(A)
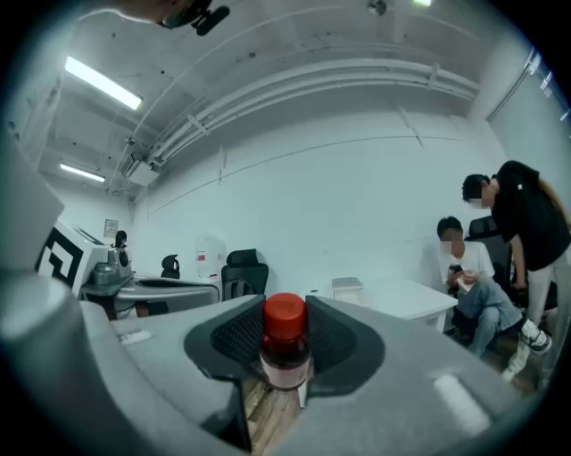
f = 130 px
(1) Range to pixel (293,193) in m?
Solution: 1.34
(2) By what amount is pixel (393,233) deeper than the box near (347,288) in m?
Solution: 0.24
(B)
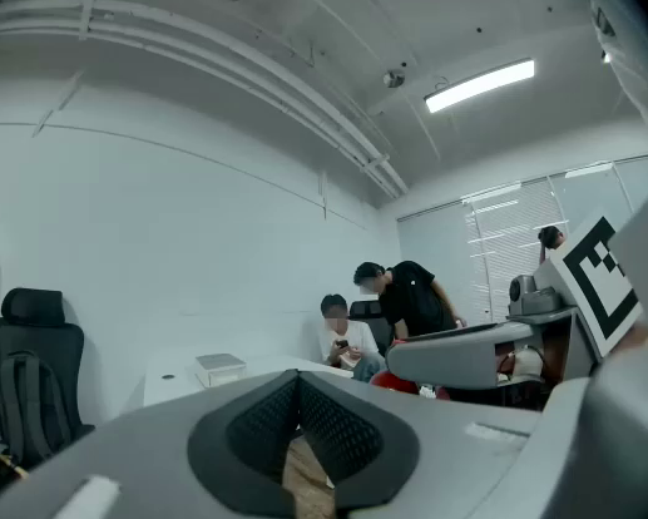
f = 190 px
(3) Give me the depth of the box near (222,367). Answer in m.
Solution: 0.67
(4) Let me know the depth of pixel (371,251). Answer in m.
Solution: 2.80
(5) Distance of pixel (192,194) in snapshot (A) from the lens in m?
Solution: 1.87
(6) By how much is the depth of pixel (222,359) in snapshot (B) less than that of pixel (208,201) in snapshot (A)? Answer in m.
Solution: 0.93
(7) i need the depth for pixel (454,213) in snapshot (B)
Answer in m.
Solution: 2.51
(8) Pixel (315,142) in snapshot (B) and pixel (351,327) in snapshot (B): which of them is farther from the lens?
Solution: pixel (315,142) in snapshot (B)
